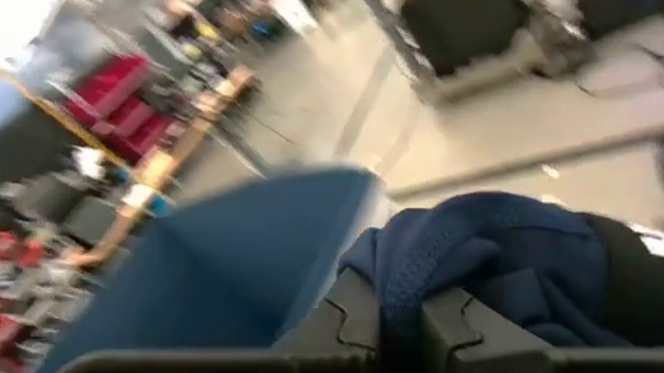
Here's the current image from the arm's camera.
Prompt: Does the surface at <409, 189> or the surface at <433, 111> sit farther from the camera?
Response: The surface at <433, 111>.

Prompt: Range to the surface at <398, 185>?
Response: Approx. 7.9 feet.

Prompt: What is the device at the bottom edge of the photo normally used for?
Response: It is a gripper, used for grasping and holding objects.

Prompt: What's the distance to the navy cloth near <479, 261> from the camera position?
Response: Approx. 0.3 feet.

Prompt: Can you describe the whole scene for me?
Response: A gripper is holding a piece of dark blue fabric in what looks like a workshop or lab with a pale floor. A blue, open-looking object is beside it, and a cluttered area with red and grey items is on the left. The picture is tilted and blurred by motion.

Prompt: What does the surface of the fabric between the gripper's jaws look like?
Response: Creased and folded

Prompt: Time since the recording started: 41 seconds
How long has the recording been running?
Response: 41 seconds

